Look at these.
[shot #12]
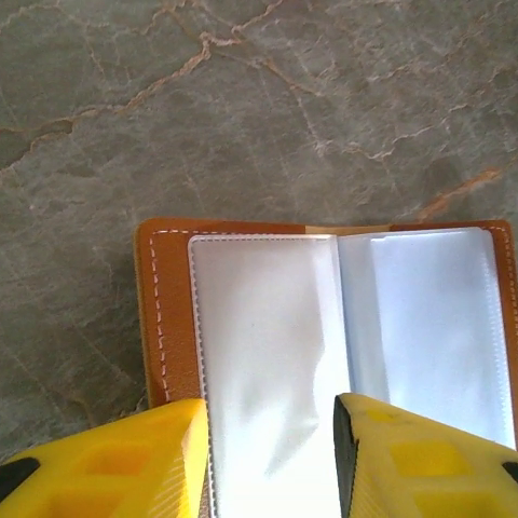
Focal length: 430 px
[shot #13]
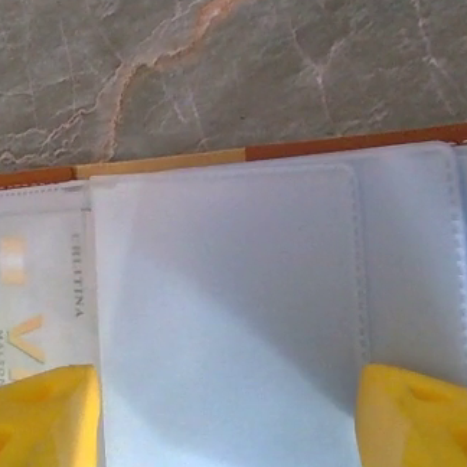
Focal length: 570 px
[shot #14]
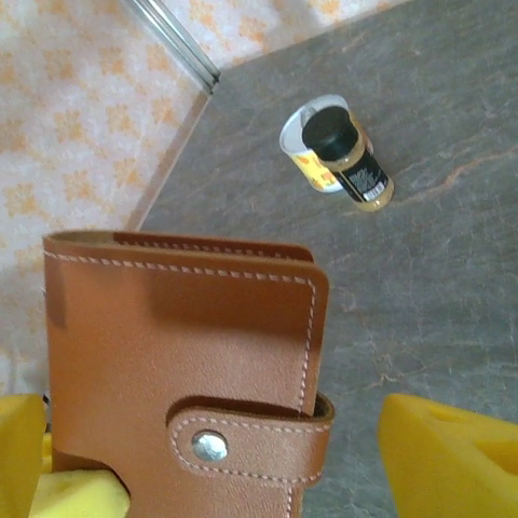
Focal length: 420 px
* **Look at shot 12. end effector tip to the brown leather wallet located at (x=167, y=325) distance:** 3 centimetres
